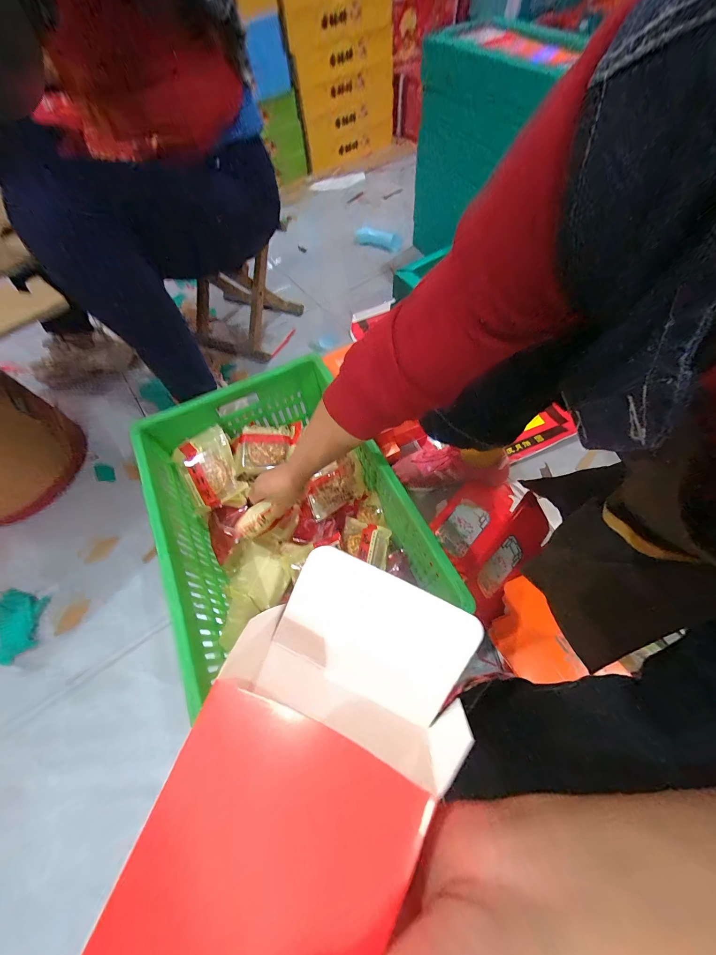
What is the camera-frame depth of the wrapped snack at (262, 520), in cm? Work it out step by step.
Opposite edges: (236, 536), (275, 507)
Physical size parallel to the image plane ≈ 8.1 cm
Size in pixels = sqrt((275 - 236)^2 + (536 - 507)^2) = 49 px
Focal length ≈ 320 px
Distance from the camera = focal length * physical size / size in pixels = 320 * 8.1 / 49 = 52.9 cm
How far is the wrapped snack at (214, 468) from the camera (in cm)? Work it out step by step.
Opposite edges: (204, 430), (240, 507)
Physical size parallel to the image plane ≈ 14.8 cm
Size in pixels = sqrt((240 - 204)^2 + (507 - 430)^2) = 85 px
Distance from the camera = focal length * physical size / size in pixels = 320 * 14.8 / 85 = 55.7 cm
